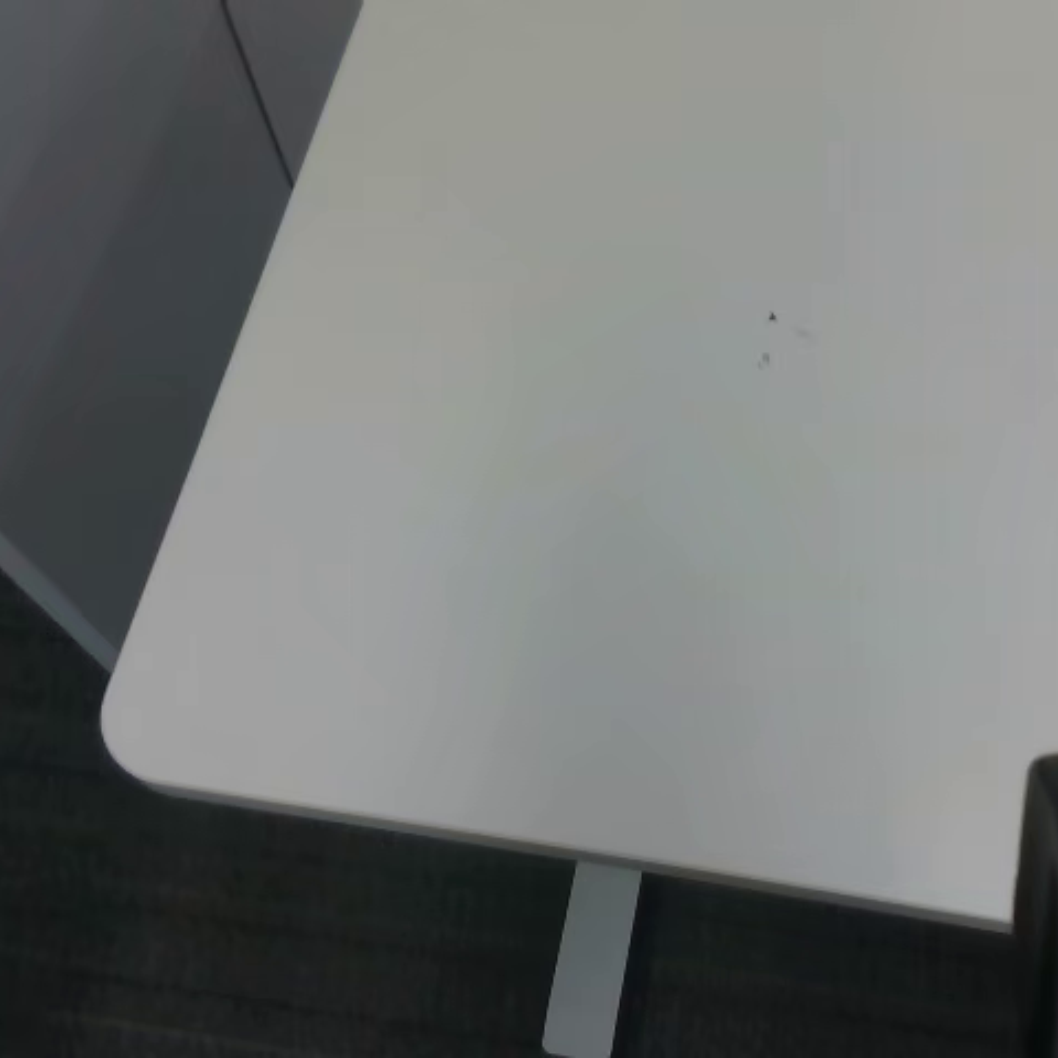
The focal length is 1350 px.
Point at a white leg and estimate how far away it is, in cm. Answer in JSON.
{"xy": [580, 1023], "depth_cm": 109.9}
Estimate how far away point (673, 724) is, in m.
0.495
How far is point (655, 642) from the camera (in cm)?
51.0
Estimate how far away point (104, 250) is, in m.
0.926
